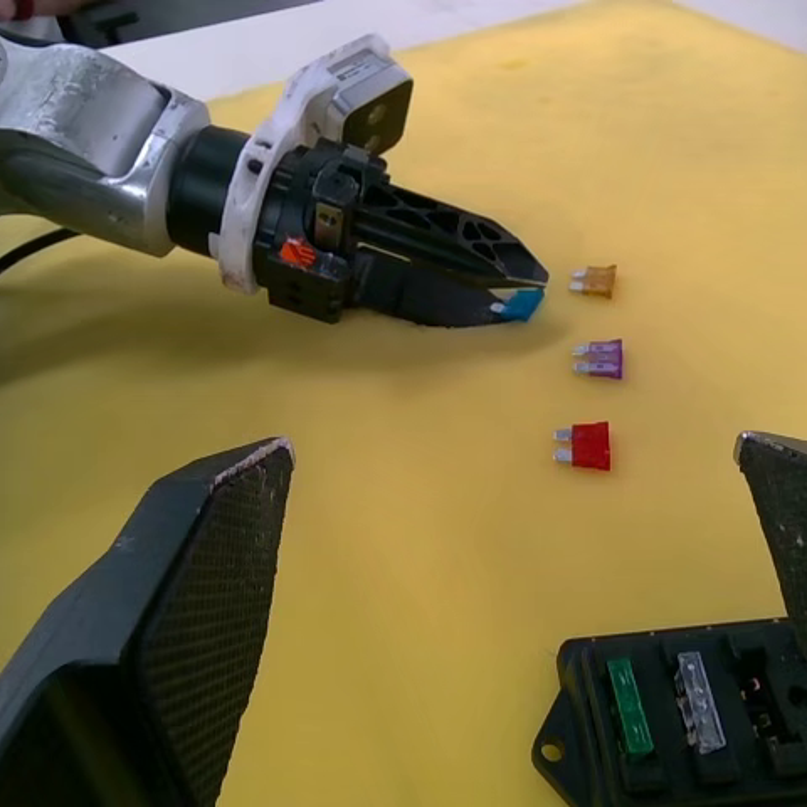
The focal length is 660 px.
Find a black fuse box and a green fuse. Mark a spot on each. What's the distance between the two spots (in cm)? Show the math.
Black fuse box: pixel (669, 720), depth ≈ 15.8 cm
Green fuse: pixel (629, 703), depth ≈ 15.9 cm
Difference in the image plane ≈ 1.0 cm
Depth difference = 15.9 - 15.8 = 0.1 cm
Total distance = √(difference in the image plane² + depth difference²) = √(1.0² + 0.1²) = 1.0 cm
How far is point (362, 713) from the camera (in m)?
0.180
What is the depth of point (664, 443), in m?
0.241
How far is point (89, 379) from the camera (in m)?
0.273
